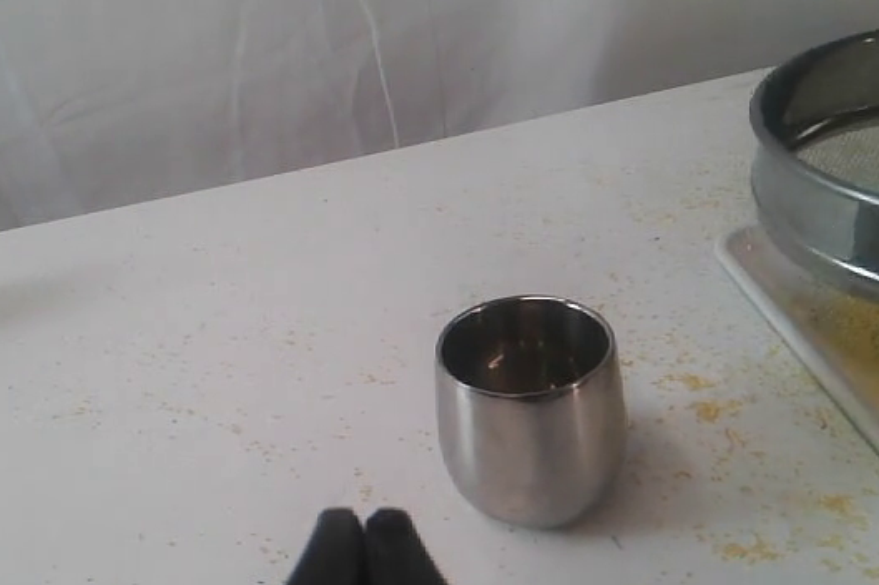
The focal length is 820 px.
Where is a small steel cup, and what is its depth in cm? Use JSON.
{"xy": [559, 461], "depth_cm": 29.4}
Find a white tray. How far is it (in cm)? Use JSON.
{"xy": [836, 329], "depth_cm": 39.5}
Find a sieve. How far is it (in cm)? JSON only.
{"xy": [816, 112], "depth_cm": 40.2}
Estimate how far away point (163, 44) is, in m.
0.71
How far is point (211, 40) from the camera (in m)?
0.71
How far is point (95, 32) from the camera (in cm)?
70.3
